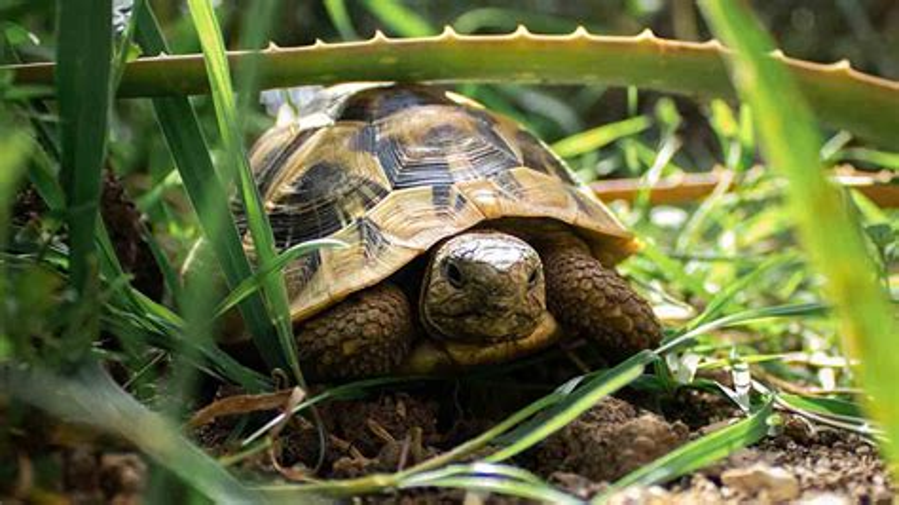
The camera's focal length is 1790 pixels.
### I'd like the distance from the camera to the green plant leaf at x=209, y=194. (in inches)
About 19.3 inches

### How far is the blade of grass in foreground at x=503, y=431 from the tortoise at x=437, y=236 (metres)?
About 0.082 metres

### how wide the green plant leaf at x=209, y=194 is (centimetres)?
About 1.0 centimetres

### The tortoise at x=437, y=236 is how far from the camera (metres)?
About 0.562 metres

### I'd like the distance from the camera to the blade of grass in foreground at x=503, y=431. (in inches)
About 19.9 inches

